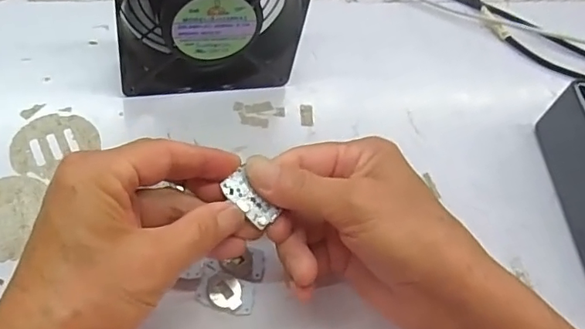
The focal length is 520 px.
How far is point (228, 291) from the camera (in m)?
0.27
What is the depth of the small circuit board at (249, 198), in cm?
25.0
